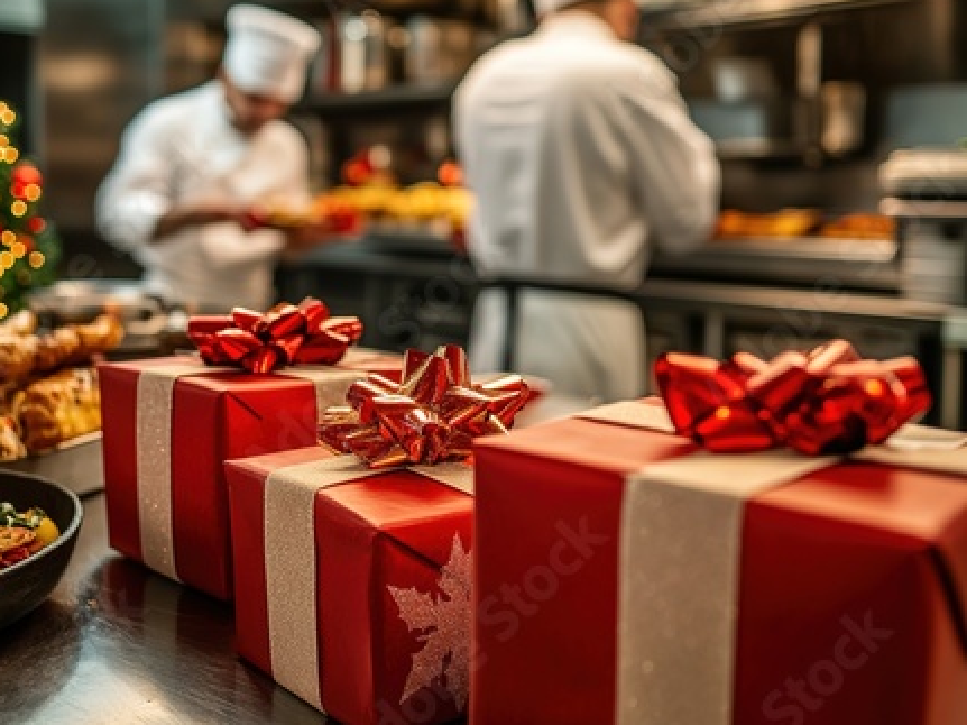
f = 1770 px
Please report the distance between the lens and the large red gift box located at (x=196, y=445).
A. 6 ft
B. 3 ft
A.

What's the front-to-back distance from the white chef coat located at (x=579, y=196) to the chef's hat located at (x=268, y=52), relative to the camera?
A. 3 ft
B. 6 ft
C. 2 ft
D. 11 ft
A.

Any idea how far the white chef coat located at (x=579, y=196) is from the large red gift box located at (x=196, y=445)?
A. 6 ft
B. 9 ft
A.

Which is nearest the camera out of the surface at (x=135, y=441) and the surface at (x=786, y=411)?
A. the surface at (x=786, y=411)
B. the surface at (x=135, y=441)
A.

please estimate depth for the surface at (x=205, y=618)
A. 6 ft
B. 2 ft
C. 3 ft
A.

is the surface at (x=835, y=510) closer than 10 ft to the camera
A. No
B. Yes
B.

